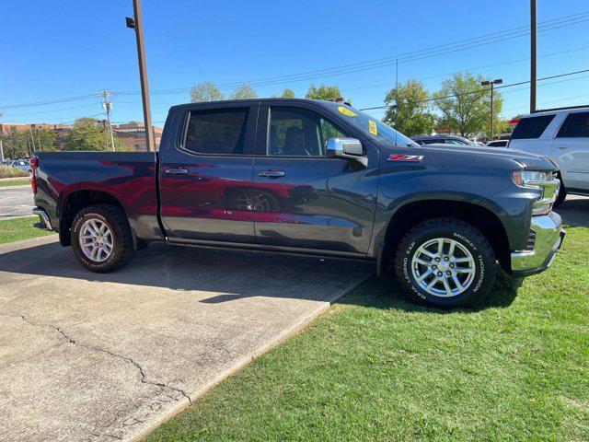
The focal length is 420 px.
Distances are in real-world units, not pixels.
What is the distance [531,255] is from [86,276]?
4700 millimetres

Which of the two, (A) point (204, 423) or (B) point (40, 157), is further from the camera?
(B) point (40, 157)

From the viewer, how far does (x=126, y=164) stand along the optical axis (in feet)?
15.7

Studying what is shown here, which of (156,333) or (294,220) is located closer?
(156,333)

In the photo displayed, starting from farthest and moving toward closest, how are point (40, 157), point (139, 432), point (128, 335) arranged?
point (40, 157), point (128, 335), point (139, 432)

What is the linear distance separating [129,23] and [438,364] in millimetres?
10574

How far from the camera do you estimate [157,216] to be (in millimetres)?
4699

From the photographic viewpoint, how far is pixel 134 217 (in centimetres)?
481

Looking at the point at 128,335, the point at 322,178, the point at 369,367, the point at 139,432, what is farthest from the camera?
the point at 322,178

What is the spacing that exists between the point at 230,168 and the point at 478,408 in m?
3.04

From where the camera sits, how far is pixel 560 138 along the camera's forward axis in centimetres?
831

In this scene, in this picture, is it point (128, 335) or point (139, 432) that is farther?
point (128, 335)

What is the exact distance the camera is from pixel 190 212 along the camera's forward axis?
4.52 m

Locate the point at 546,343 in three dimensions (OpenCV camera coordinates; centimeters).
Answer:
(178, 87, 298)

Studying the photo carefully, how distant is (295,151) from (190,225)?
1412 mm

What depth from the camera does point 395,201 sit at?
376cm

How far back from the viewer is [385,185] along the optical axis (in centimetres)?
379

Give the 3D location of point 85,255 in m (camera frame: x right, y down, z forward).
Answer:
(-2.52, 0.41, 5.07)

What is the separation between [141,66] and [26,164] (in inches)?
2267

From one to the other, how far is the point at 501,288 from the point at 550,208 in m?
0.89

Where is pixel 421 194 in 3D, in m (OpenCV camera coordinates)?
(1.10, -0.23, 3.67)

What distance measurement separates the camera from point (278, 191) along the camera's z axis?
4121mm

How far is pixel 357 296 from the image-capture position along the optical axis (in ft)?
13.3
